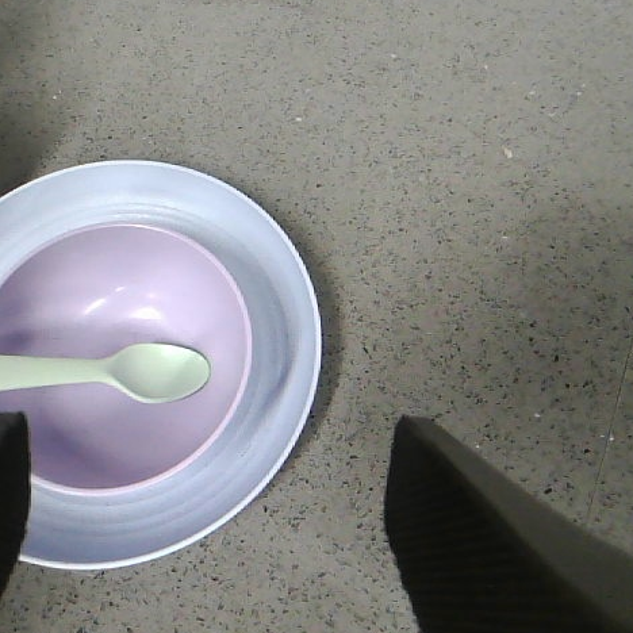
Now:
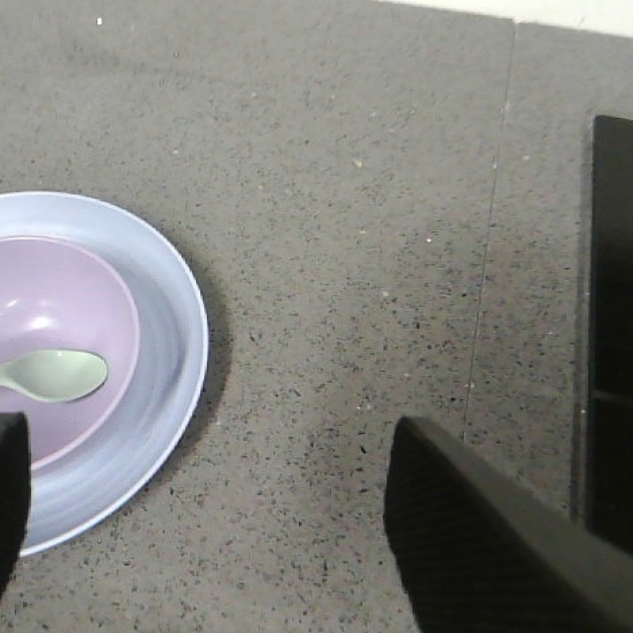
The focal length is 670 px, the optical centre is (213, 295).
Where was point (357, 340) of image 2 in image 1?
[485, 367]
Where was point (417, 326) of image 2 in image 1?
[555, 359]
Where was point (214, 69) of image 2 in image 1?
[350, 21]
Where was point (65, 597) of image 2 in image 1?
[151, 605]
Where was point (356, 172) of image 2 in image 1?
[504, 163]
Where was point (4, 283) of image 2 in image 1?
[110, 265]
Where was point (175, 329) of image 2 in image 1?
[283, 333]
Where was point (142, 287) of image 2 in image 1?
[252, 279]
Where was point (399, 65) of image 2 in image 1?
[569, 32]
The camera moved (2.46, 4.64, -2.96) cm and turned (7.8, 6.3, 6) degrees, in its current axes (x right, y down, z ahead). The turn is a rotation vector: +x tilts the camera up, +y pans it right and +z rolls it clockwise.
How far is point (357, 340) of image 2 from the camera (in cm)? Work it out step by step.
Same point in image 1: (485, 367)
Lens distortion: small
With the camera's turn undone = (485, 367) rotated by (-7.8, -6.3, -6) degrees = (418, 432)
Parallax in y = 432 - 340 = 92 px
Pixels from centre = 432 - 295 = 137 px
Depth = (focal length * move down - pixels from centre * move ahead) / parallax = (670 * 4.64 - 137 * (-2.96)) / 92 = (3108.8 - (-405.52)) / 92 = 3514.32 / 92 = 38.2 cm
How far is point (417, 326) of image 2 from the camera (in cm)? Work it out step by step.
Same point in image 1: (555, 359)
Lens distortion: small
With the camera's turn undone = (555, 359) rotated by (-7.8, -6.3, -6) degrees = (481, 416)
Parallax in y = 416 - 326 = 90 px
Pixels from centre = 416 - 295 = 121 px
Depth = (focal length * move down - pixels from centre * move ahead) / parallax = (670 * 4.64 - 121 * (-2.96)) / 90 = (3108.8 - (-358.16)) / 90 = 3466.96 / 90 = 38.5 cm
